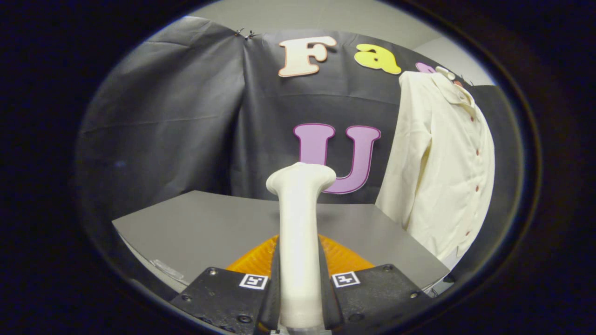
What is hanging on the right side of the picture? It is a cream-coloured buttoned garment, like a shirt.
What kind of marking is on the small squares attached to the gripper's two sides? They have black-and-white blocky patterns, like fiducial markers.
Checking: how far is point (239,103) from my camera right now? 471 mm
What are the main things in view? Letters, black cloth, a garment, a grey table, a white handheld object, a gripper
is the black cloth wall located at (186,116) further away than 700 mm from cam no
